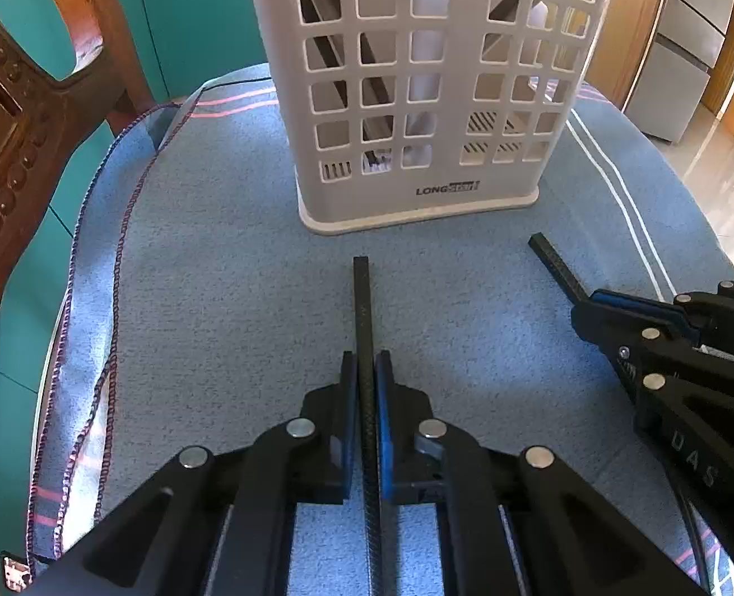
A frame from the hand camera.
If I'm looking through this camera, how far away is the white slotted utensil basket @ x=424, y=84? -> about 4.2 inches
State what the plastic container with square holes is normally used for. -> It is normally used for holding and storing small items.
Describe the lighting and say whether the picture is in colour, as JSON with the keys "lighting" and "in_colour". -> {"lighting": "bright enough to see clearly", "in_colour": true}
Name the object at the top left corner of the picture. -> Part of a carved wooden chair
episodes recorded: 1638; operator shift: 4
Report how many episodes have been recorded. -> 1638 episodes
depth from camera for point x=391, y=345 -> about 5.4 inches
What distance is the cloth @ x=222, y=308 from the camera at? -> about 5.5 inches
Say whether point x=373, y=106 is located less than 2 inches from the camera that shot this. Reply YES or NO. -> NO
